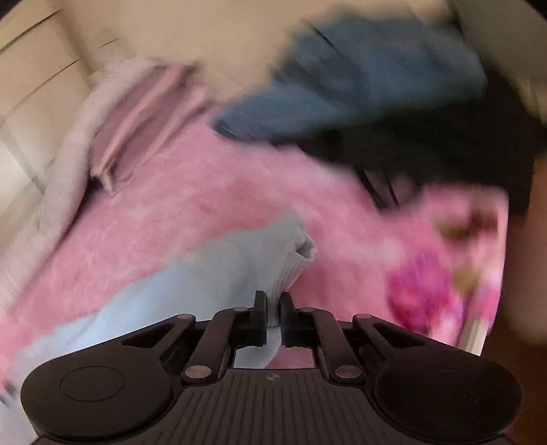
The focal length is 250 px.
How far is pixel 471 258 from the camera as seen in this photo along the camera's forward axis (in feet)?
0.41

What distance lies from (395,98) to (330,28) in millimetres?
162

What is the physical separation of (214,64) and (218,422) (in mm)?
744

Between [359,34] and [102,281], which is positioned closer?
[359,34]

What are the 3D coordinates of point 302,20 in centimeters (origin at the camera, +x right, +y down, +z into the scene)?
(6.8, -45.5, 38.7)

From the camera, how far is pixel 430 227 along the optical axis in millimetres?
153

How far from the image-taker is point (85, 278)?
1.112 ft

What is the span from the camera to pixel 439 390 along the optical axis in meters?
0.04

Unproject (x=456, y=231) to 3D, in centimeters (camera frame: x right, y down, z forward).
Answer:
(12.8, -0.4, 14.0)

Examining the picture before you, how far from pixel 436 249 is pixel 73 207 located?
2.463ft

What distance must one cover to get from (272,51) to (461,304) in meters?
0.59

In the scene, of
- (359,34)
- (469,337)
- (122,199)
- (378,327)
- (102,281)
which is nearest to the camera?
(378,327)

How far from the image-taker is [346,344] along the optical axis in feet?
0.23

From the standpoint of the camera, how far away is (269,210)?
9.73 inches

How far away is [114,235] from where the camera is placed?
38.6 cm

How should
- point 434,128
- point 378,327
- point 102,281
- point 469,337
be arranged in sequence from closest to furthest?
point 378,327, point 469,337, point 434,128, point 102,281

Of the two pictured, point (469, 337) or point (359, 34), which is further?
point (359, 34)

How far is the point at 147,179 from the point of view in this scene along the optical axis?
1.590ft

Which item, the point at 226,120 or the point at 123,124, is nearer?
the point at 226,120

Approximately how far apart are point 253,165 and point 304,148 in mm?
74

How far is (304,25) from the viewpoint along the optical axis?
39.1 cm

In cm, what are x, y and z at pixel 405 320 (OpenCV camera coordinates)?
(7.9, 4.8, 12.7)

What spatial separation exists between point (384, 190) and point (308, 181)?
0.08 m
